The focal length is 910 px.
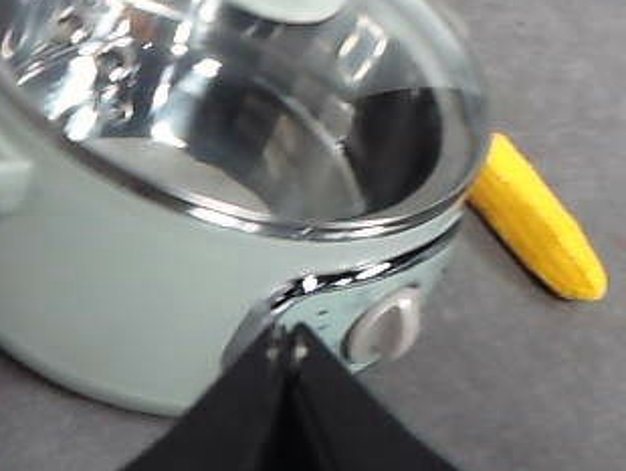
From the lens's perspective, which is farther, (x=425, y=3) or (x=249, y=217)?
(x=425, y=3)

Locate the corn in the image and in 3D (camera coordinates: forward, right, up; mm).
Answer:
[540,219], at (555, 136, 10)

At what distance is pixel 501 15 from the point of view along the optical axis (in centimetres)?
80.5

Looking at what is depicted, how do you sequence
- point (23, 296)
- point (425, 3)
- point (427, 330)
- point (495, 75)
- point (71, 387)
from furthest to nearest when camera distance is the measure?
point (495, 75) → point (427, 330) → point (425, 3) → point (71, 387) → point (23, 296)

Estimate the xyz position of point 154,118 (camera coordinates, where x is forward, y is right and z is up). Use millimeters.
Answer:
(499, -87, 65)

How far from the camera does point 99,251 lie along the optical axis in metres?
0.317

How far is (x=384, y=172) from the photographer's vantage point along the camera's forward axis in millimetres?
462

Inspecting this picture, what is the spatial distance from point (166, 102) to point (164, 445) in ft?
1.368

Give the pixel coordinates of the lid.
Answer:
(211, 47)

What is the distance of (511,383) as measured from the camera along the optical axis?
502 mm

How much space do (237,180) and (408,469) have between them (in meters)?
0.420

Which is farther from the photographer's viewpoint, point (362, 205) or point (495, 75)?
point (495, 75)

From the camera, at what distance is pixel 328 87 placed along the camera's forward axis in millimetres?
487

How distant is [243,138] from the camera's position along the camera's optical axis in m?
0.505

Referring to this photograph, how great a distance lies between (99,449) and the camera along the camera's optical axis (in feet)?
1.264

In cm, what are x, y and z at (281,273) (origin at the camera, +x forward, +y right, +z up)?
(32.2, -1.1, -1.3)

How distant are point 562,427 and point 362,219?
224mm

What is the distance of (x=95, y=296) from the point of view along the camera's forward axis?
0.330 metres

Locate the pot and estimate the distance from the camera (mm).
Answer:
(130,269), 318 mm

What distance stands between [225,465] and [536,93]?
0.677 m
